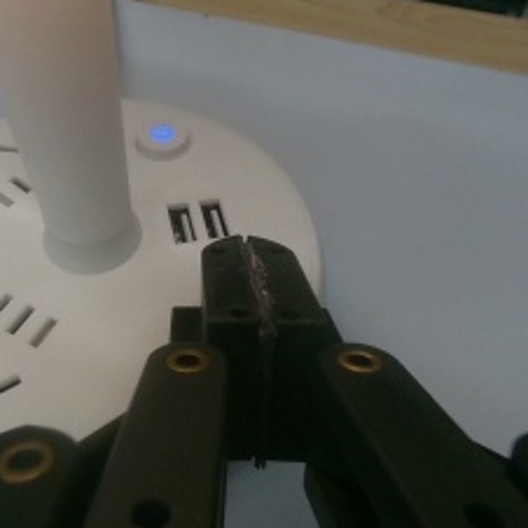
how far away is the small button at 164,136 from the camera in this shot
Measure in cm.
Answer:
15 centimetres.
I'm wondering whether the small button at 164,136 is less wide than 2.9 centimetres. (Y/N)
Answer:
Y.
